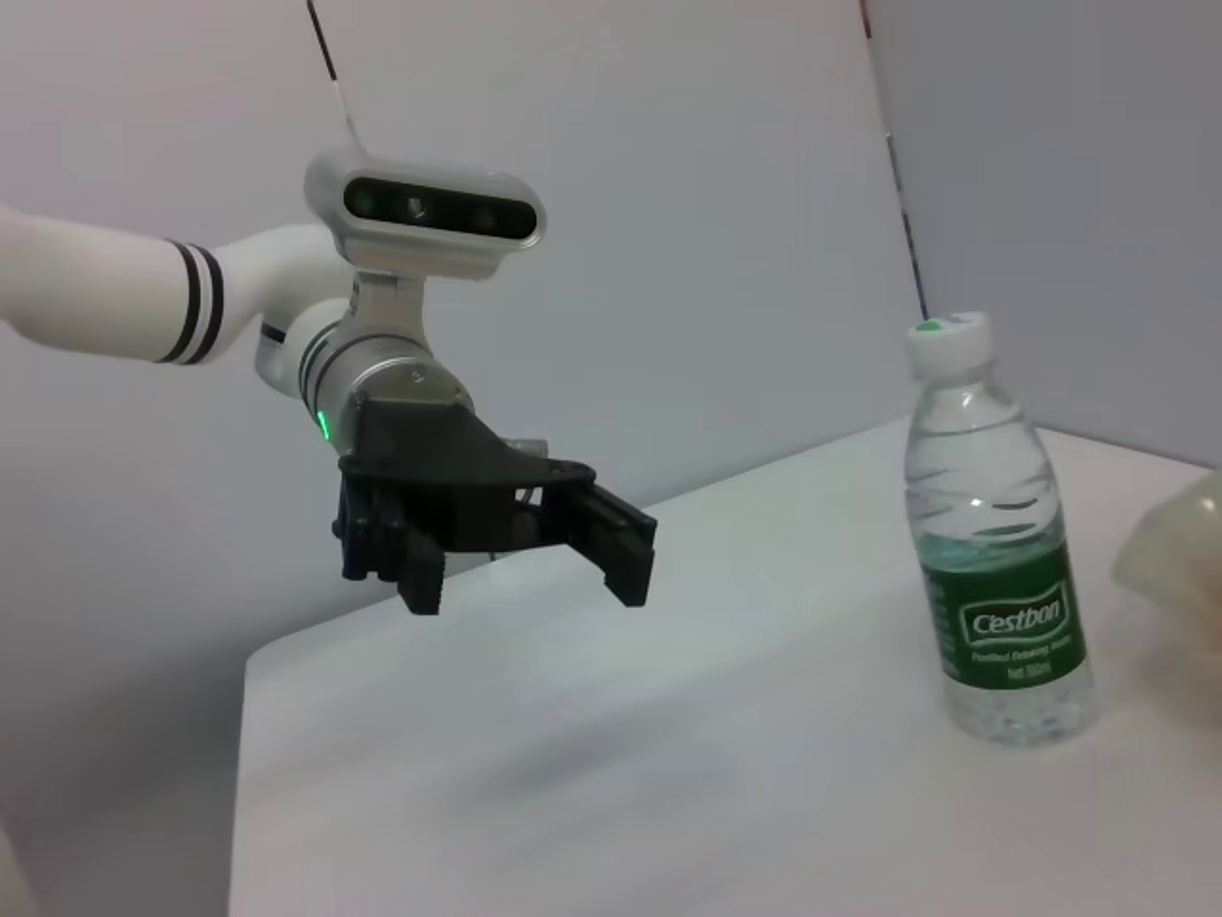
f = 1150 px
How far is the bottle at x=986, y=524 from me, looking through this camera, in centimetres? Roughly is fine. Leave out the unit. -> 46
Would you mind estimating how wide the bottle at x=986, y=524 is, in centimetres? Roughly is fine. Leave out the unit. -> 6
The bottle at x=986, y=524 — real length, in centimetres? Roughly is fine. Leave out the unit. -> 18
